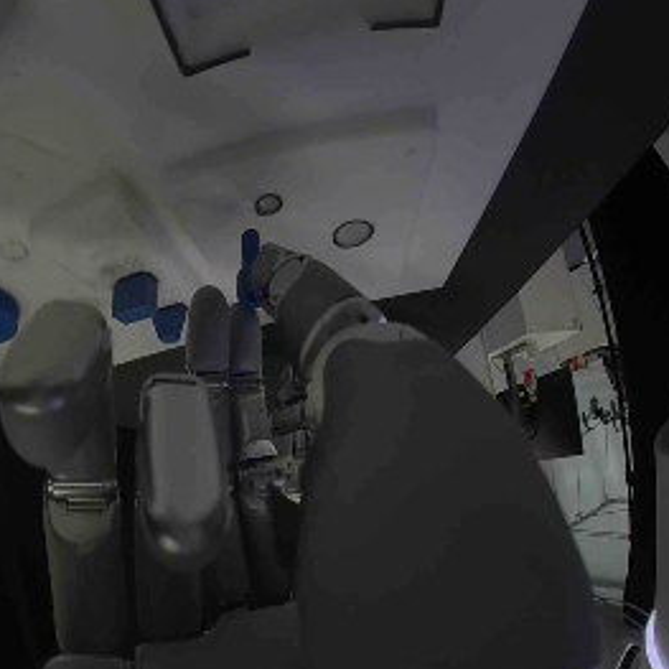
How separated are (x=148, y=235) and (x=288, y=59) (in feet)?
0.297

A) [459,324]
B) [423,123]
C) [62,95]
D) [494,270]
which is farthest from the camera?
[459,324]

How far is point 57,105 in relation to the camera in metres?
0.080

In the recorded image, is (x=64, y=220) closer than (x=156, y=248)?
Yes

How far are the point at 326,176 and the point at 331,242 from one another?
48 millimetres

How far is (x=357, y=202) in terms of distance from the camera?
0.159 meters

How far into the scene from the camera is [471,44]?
0.099m

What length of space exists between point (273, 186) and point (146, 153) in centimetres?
5.2

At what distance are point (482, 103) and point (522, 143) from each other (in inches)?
1.51

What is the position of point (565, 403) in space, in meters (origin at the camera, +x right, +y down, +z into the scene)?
(1.122, 0.227, 1.428)

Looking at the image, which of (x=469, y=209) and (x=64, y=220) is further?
(x=469, y=209)

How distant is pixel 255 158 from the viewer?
12.4 centimetres

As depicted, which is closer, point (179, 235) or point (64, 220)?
point (64, 220)

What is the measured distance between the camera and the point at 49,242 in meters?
0.121

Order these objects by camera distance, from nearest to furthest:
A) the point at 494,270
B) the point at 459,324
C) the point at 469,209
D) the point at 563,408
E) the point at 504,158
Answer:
the point at 504,158 → the point at 469,209 → the point at 494,270 → the point at 459,324 → the point at 563,408

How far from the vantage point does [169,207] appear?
136mm

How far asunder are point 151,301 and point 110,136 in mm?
82

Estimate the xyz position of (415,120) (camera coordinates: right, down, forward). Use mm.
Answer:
(32, -68, 125)

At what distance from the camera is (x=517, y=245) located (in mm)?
242

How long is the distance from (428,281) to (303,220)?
0.141m

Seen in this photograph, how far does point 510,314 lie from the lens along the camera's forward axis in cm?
154.5

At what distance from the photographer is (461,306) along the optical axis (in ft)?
1.129

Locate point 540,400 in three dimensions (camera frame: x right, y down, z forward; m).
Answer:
(1.059, 0.238, 1.563)
